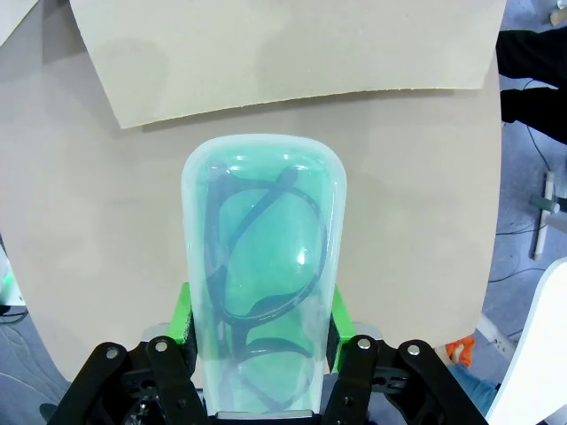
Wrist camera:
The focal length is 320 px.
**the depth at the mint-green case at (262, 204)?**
Its depth is about 0.111 m.

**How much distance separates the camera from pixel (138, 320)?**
0.328 m from the camera.

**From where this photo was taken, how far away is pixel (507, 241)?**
I'd say 1.383 m.

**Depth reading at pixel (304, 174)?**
0.110 m.

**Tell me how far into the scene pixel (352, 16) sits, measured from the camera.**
It's 0.196 m away.

